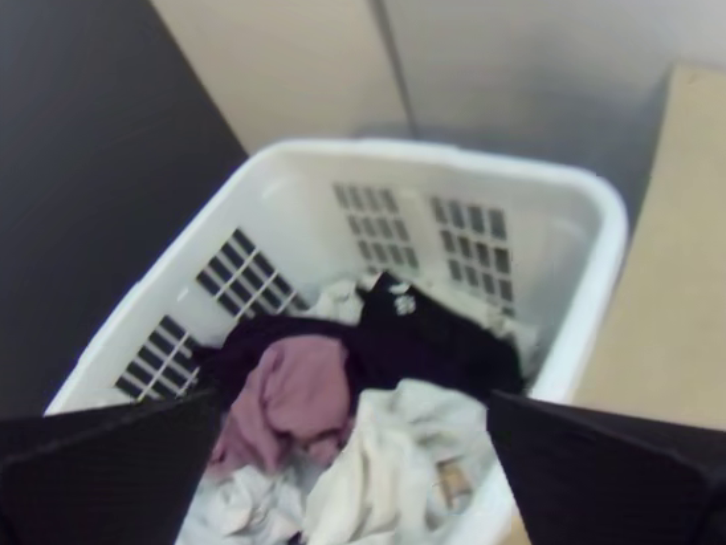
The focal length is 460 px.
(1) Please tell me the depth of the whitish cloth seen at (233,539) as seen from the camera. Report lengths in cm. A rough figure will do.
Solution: Roughly 37 cm.
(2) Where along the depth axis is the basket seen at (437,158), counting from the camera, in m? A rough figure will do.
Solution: Roughly 0.38 m.
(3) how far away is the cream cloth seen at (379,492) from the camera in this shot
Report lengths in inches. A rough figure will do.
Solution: Roughly 12 in.
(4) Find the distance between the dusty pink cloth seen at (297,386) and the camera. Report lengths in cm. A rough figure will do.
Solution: Roughly 41 cm.
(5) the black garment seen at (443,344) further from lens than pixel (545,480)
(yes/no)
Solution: Yes.
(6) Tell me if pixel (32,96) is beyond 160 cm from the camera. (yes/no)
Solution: No.
